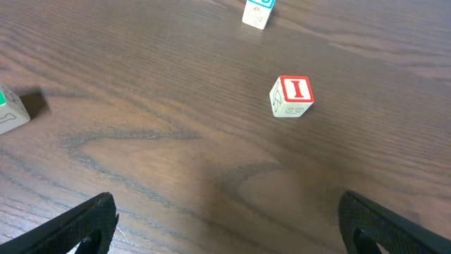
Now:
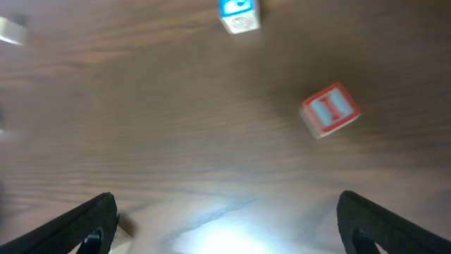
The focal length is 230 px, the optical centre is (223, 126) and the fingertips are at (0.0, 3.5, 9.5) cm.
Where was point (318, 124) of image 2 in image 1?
[284, 94]
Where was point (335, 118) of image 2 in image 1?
[296, 97]
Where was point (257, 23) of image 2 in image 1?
[264, 24]
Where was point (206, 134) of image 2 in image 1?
[182, 69]
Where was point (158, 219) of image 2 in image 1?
[82, 113]
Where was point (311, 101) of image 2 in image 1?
[285, 78]
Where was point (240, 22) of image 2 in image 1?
[255, 14]
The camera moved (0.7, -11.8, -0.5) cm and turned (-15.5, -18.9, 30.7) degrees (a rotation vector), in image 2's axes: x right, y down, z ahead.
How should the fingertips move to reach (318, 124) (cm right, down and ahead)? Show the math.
Match in image 1: (284, 94)
Lens distortion: small
With the camera's turn undone = (284, 94) rotated by (15.5, 18.9, -30.7) degrees = (332, -40)
Shift in y = -40 − 124 = -164 px
Pixels from centre = -40 − 126 = -166 px
Depth = (focal length × move down − pixels from centre × move ahead) / shift = (230 × (-11.8) − (-166) × (-0.5)) / (-164) = (-2714 − 83) / (-164) = -2797 / (-164) = 17.1 cm
Right of the camera = (x − centre x) × depth / focal length = (318 − 223) × 17.1 / 230 = 7.1 cm
Down from the camera = (y − centre y) × depth / focal length = (124 − 126) × 17.1 / 230 = -0.1 cm
From the fingertips = (right, down, depth) − fingertips = (7.1, -0.1, 17.1) − (0.0, 3.5, 9.5) = (7.1, -3.6, 7.6) cm
Is that point where the fingertips would close? no
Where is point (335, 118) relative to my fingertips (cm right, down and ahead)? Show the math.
Match in image 1: (296, 97)
Lens distortion: small
With the camera's turn undone = (296, 97) rotated by (15.5, 18.9, -30.7) degrees = (349, -47)
Shift in y = -47 − 118 = -165 px
Pixels from centre = -47 − 126 = -173 px
Depth = (focal length × move down − pixels from centre × move ahead) / shift = (230 × (-11.8) − (-173) × (-0.5)) / (-165) = (-2714 − 86.5) / (-165) = -2800.5 / (-165) = 17.0 cm
Right of the camera ≈ 8.4 cm
Down from the camera ≈ -0.5 cm
From the fingertips = (right, down, depth) − fingertips = (8.4, -0.5, 17.0) − (0.0, 3.5, 9.5) = (8.4, -4.0, 7.5) cm
Is that point where the fingertips would close? no
